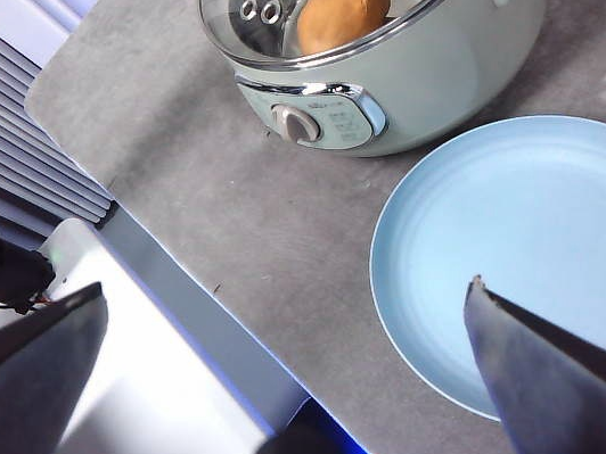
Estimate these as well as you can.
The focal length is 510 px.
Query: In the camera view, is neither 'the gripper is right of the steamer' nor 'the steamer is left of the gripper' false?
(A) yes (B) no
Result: (B) no
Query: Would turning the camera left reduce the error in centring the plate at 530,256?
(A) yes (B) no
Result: (B) no
